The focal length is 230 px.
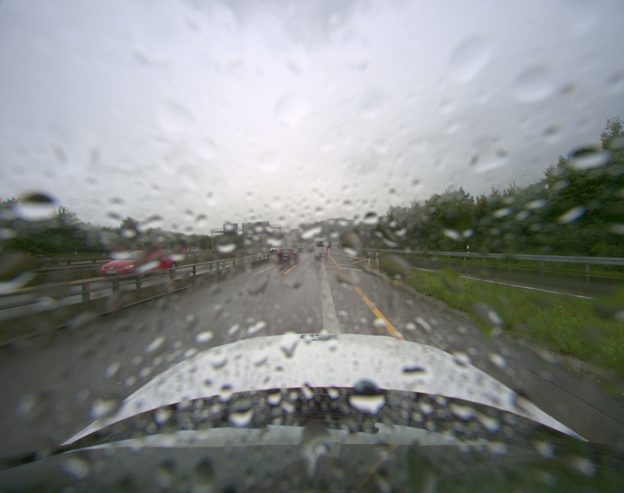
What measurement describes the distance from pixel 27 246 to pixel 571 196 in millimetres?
58037

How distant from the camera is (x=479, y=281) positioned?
8.80m

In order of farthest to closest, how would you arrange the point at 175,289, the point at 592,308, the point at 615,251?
the point at 615,251, the point at 175,289, the point at 592,308

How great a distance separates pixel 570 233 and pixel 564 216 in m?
1.99

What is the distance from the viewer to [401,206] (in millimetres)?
41679

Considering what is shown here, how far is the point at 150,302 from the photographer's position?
7.04 meters

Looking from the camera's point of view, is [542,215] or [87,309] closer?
[87,309]

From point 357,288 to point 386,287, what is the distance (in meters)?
1.04

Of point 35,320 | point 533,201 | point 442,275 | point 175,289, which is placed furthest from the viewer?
point 533,201

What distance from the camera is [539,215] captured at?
54.1 ft

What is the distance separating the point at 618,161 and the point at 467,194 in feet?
79.4

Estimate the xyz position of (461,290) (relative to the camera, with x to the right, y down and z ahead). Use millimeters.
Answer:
(3898, 1208, 6281)

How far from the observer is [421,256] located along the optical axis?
26.4 metres

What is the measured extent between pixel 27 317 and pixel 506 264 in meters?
21.1

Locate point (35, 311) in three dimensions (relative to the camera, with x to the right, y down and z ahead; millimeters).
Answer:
(-5003, 1173, 4155)

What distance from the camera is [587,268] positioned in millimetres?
13544

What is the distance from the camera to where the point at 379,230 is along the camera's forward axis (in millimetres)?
52008

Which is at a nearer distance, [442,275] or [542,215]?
[442,275]

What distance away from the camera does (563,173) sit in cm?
1660

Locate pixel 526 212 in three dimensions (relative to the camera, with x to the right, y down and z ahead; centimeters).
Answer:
(1648, -249, 1828)

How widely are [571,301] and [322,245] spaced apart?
27.2 m

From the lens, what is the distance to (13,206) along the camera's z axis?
29809 millimetres

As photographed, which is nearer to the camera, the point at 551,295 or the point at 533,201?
the point at 551,295
